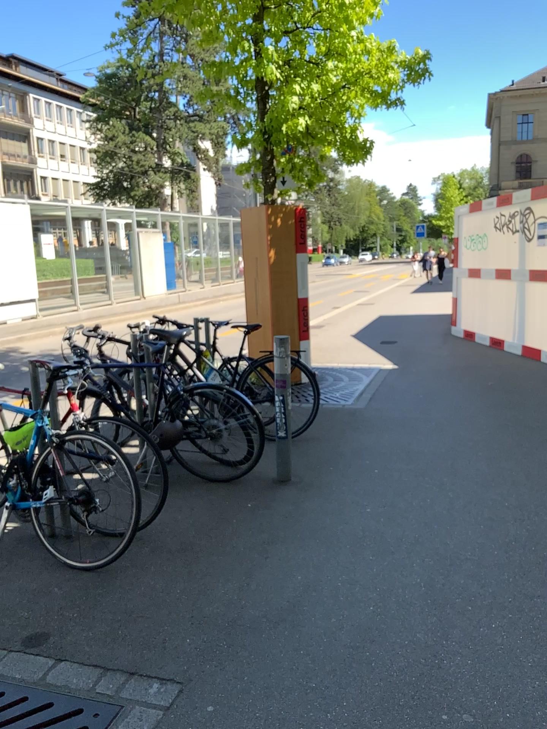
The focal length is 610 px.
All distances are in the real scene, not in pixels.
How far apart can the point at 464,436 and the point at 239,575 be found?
2541mm

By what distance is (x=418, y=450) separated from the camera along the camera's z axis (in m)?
4.44

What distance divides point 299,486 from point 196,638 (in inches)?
62.9

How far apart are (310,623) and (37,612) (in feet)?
3.83

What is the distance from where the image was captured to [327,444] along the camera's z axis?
186 inches

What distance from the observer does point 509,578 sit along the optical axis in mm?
2656

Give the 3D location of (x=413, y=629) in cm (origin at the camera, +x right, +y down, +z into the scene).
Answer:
(53, 102, 234)

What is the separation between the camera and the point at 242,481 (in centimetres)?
402

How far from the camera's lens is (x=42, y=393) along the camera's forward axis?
3207 millimetres

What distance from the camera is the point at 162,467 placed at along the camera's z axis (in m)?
3.21

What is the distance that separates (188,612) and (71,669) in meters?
0.49

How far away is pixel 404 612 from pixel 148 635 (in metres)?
1.02

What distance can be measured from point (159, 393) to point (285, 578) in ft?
5.23

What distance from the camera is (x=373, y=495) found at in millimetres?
3660

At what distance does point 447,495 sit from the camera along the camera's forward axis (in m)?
3.60

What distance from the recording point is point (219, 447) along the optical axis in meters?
3.96

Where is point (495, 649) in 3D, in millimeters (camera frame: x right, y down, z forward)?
(796, 1033, 2203)

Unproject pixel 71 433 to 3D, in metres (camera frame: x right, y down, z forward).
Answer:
(-1.02, 0.36, 3.08)
